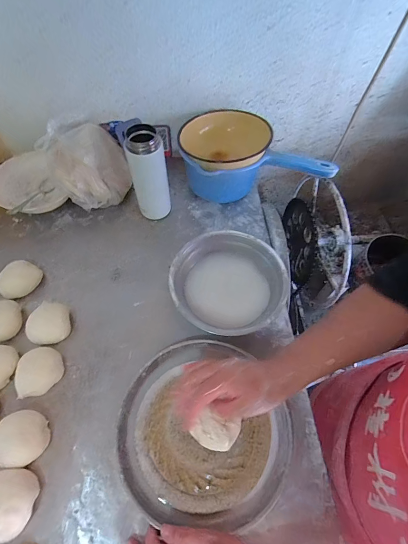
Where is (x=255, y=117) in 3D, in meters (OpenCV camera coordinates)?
(0.108, -0.323, 0.609)

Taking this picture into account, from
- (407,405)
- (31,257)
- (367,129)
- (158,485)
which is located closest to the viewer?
(407,405)

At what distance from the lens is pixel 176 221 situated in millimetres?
624

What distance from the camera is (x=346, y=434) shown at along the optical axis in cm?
38.2

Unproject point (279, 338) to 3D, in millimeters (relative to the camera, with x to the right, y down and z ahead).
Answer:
(129, 114, 499)

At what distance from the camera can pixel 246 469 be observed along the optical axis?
1.279 ft

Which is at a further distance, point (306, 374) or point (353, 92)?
point (353, 92)

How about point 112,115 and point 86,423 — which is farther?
point 112,115

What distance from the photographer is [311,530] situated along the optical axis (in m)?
0.37

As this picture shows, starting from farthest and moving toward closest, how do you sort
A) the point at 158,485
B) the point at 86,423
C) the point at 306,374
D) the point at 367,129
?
1. the point at 367,129
2. the point at 86,423
3. the point at 158,485
4. the point at 306,374

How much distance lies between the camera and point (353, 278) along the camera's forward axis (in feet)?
2.19

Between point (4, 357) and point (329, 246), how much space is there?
665 mm

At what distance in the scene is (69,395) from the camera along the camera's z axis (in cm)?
44.4

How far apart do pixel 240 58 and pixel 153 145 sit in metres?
0.26

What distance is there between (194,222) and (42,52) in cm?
40.5

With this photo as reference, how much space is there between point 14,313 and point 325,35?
74.9cm

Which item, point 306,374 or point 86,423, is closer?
point 306,374

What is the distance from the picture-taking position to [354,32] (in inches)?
21.17

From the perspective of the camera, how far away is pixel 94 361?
472 millimetres

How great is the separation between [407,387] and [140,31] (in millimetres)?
648

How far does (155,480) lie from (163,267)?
339 millimetres

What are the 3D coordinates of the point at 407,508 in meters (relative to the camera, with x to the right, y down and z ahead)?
(0.170, 0.197, 0.244)

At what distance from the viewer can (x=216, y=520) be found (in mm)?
361
